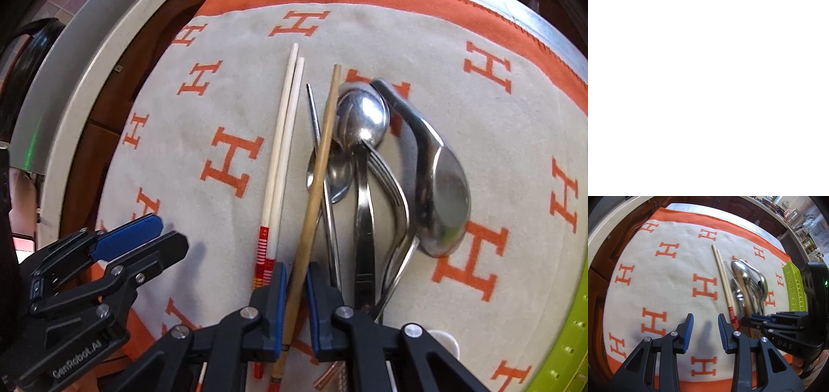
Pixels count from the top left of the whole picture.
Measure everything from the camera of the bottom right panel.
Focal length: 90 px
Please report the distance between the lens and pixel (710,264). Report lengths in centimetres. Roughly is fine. It's roughly 18cm from the lens.
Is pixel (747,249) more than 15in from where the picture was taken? no
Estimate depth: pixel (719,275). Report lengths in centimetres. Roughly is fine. Depth: 18cm.
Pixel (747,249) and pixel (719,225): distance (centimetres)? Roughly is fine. Roughly 11cm in a straight line.
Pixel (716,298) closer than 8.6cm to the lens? no
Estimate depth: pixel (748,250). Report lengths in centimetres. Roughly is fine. 23cm from the camera.
